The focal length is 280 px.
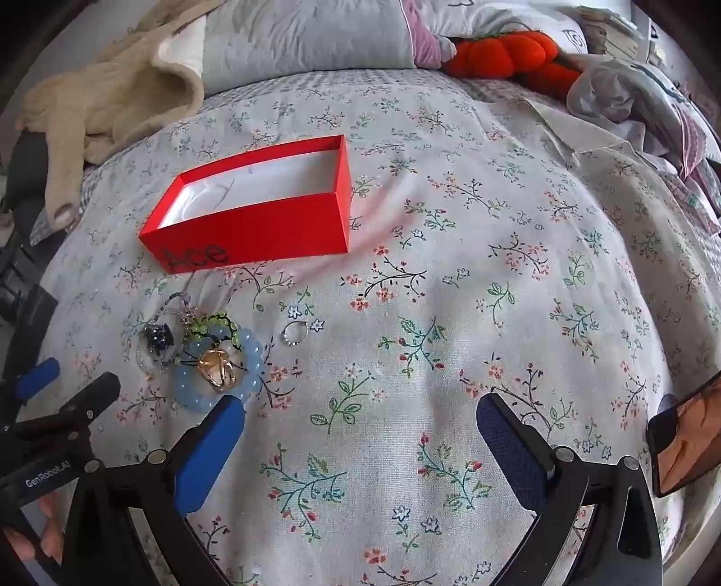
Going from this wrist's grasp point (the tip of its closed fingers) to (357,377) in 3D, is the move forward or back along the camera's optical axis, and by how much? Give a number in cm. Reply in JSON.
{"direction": "forward", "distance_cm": 3.2}

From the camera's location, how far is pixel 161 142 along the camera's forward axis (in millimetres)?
362

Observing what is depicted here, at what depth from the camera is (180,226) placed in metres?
0.168

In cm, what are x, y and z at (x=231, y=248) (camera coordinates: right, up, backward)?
(-10.1, 5.4, -19.5)

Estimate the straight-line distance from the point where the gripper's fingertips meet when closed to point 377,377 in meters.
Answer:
0.034

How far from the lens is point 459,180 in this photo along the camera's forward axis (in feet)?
0.813

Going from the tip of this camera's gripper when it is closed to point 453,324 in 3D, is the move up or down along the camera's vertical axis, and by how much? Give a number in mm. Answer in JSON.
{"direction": "up", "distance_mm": 32}

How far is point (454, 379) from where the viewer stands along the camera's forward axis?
0.517 ft

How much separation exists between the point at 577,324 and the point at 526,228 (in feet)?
0.324

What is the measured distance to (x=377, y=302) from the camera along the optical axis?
186 mm

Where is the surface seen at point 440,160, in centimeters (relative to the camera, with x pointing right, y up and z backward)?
(8.6, 17.2, -26.1)

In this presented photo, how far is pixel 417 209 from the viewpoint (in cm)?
22.4

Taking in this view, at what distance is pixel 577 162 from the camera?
0.272m

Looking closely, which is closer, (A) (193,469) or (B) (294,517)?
(A) (193,469)

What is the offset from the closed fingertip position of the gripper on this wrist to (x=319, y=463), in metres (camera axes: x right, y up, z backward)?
(-0.023, -0.040, -0.001)

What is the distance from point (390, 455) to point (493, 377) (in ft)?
0.254

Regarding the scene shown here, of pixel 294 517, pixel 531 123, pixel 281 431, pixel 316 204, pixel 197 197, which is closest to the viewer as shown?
pixel 294 517

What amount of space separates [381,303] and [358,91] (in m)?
0.394

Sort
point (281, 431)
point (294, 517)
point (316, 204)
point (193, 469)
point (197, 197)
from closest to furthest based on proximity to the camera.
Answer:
point (193, 469)
point (294, 517)
point (281, 431)
point (316, 204)
point (197, 197)

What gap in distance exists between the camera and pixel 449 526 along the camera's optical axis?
4.37 inches

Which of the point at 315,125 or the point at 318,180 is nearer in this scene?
the point at 318,180

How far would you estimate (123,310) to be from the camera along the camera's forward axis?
0.668 feet

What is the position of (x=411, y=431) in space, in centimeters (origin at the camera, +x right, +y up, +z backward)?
(2.7, -6.3, -14.2)

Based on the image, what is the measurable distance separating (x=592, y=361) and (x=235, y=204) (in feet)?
0.991

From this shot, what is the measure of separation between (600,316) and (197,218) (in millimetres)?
314

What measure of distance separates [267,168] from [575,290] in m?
0.284

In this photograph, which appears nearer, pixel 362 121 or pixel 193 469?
pixel 193 469
